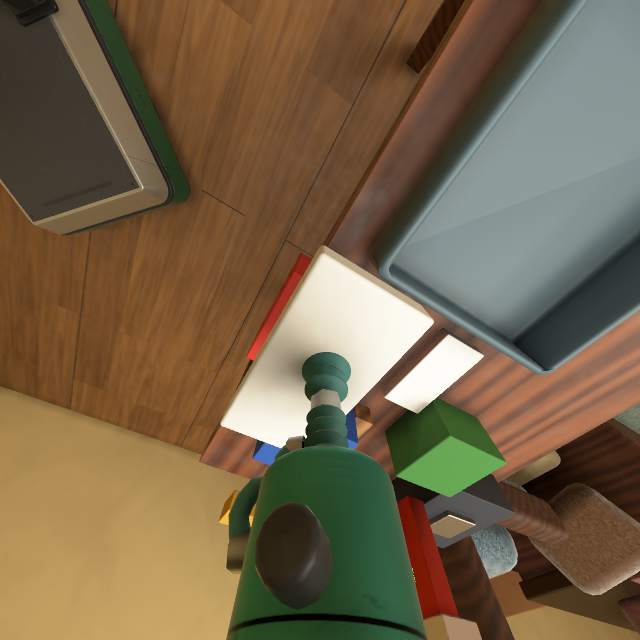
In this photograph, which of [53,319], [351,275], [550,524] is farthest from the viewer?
[53,319]

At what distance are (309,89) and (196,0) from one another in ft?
1.233

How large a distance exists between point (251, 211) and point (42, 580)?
71.51 inches

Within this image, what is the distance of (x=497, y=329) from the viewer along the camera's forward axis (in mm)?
282

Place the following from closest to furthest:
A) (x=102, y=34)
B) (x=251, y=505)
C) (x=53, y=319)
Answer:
(x=251, y=505) < (x=102, y=34) < (x=53, y=319)

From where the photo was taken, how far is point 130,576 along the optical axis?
3.800ft

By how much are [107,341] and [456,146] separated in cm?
166.2

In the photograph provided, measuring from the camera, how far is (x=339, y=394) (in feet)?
0.351

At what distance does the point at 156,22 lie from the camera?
710 mm

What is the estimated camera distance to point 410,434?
33.2cm

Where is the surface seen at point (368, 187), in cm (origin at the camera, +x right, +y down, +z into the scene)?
(4.5, -12.3, 22.1)

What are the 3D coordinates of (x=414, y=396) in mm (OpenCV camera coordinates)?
(127, 103, 321)

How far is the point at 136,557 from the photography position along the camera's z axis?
1.212 m

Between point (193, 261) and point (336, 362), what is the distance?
1.129 metres

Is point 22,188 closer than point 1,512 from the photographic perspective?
Yes

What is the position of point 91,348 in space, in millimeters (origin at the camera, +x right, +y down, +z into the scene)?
(-1238, 154, 1291)

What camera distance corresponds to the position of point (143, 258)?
1.049 meters

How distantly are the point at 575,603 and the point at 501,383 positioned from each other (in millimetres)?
1730

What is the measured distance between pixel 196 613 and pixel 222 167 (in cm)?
204.8

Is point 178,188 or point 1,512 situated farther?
point 1,512

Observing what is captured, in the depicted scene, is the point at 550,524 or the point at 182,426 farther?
the point at 182,426

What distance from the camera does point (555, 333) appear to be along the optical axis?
253 mm

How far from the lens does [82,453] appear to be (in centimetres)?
140.3
